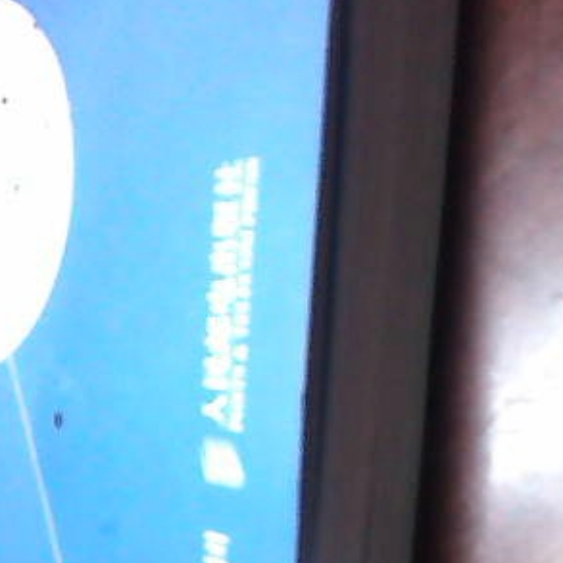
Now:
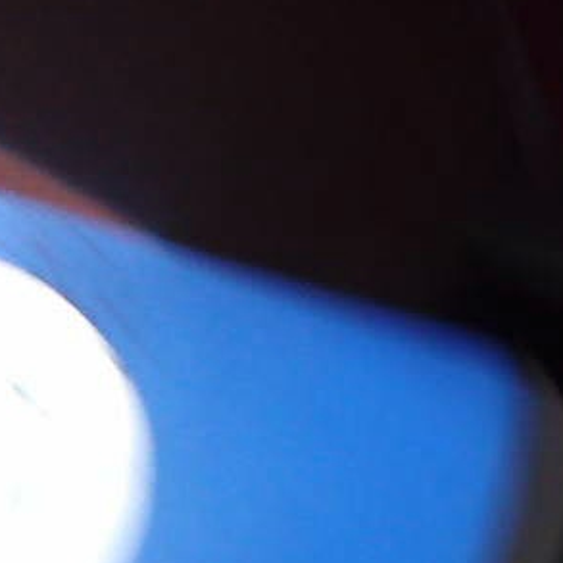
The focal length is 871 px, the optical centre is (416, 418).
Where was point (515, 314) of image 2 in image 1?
out of view
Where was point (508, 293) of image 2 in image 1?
out of view
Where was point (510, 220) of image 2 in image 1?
out of view
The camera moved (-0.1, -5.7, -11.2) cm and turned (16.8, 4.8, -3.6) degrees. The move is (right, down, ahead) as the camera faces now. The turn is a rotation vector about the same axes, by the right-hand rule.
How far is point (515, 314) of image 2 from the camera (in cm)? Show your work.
Same point in image 1: out of view, so can't triangulate
Depth by eye ≈ 22.7 cm
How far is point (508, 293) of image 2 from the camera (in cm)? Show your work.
Same point in image 1: out of view, so can't triangulate
Depth by eye ≈ 22.9 cm
